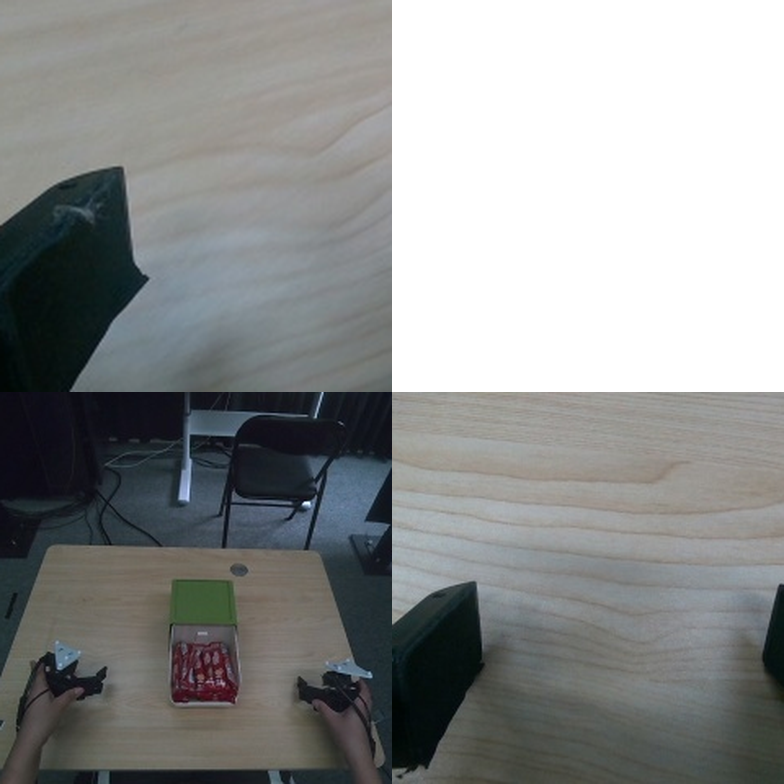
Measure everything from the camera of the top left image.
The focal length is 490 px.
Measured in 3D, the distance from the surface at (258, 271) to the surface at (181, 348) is 1 inch.
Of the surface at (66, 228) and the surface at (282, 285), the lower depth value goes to the surface at (66, 228).
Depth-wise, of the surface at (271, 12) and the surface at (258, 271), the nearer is the surface at (258, 271).
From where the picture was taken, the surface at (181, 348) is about 5 inches away.
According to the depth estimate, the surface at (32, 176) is 6 inches from the camera.
